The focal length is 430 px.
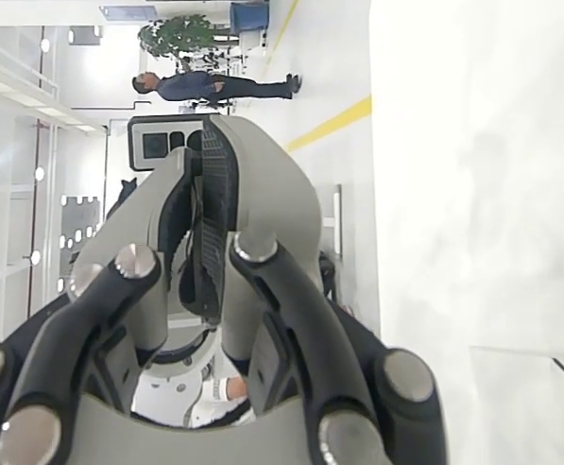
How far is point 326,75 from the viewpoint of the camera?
3.091 meters

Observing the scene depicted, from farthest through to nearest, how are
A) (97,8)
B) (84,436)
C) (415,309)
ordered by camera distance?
1. (97,8)
2. (415,309)
3. (84,436)

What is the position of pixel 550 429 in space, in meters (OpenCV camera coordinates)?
(0.138, 0.099, 0.291)

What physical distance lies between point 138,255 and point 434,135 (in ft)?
1.156

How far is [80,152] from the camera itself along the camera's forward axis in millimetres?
6764

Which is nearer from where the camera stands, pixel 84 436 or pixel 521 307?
pixel 84 436

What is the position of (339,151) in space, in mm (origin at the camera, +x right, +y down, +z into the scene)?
(357, -554, 2860)

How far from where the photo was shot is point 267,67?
5.345 m

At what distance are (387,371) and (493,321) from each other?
278 mm

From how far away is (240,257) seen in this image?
0.090m

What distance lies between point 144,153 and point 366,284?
7.701ft

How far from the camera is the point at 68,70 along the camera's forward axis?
6345 millimetres

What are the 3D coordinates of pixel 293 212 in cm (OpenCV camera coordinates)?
(0.2, -0.6, 10.5)

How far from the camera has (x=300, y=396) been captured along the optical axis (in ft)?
0.246

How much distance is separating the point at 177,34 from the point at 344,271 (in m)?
4.328

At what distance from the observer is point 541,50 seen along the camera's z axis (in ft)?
0.873

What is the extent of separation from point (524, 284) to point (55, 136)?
7.762 metres

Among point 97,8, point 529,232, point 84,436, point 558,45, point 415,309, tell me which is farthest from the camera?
point 97,8

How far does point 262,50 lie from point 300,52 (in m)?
2.159

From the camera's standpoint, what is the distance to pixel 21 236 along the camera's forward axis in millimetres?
6060

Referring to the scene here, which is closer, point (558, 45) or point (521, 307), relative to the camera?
point (558, 45)

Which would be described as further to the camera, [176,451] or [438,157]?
[438,157]

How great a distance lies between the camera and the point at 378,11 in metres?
0.484
